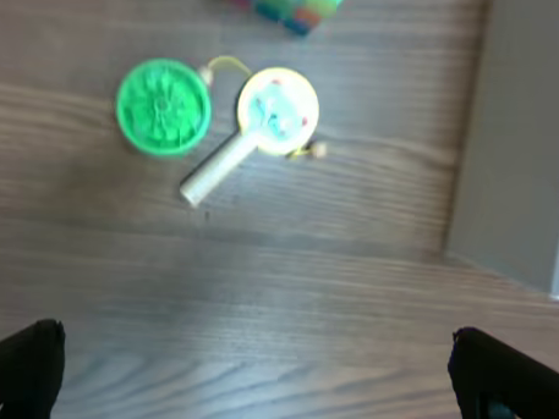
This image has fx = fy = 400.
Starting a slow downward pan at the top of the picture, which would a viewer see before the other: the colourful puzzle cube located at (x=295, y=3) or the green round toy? the colourful puzzle cube
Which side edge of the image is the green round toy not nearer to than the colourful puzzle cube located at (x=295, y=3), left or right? right
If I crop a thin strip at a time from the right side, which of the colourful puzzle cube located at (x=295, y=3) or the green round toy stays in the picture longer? the green round toy
